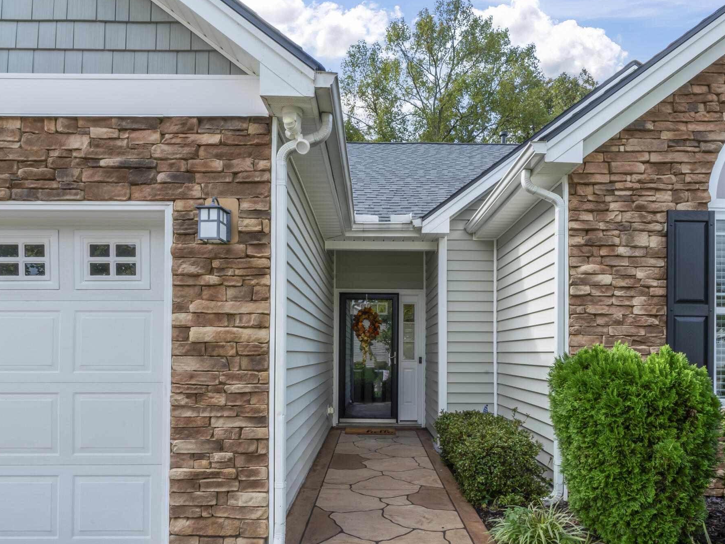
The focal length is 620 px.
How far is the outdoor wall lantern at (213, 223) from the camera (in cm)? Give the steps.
Edges: (213, 197), (213, 243)
True size ≈ 24.5 cm
Apparent size = 243 - 197 = 46 px
Depth = focal length * true size / apparent size = 620 * 24.5 / 46 = 330.2 cm
